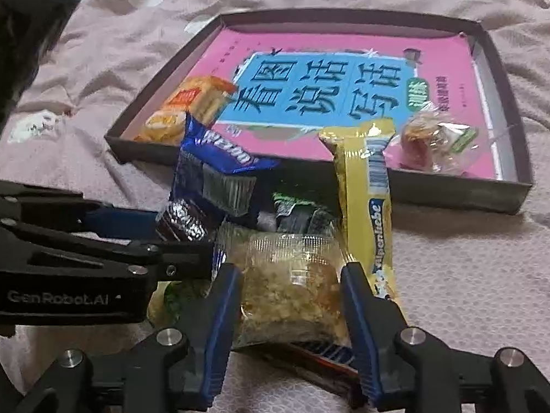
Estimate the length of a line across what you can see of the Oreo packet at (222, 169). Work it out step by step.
True size ≈ 4.1 cm
Opposite edges: (203, 209), (235, 143)
Size in pixels = √((235 − 203)² + (209 − 143)²) = 73 px
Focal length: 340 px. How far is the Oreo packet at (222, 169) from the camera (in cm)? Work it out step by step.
Distance = focal length × true size ÷ size in pixels = 340 × 4.1 ÷ 73 = 19.1 cm
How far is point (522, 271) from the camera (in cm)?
15.1
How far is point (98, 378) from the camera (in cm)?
6.3
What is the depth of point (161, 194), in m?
0.226
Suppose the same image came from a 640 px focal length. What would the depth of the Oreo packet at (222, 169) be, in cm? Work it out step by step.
Distance = focal length × true size ÷ size in pixels = 640 × 4.1 ÷ 73 = 35.9 cm
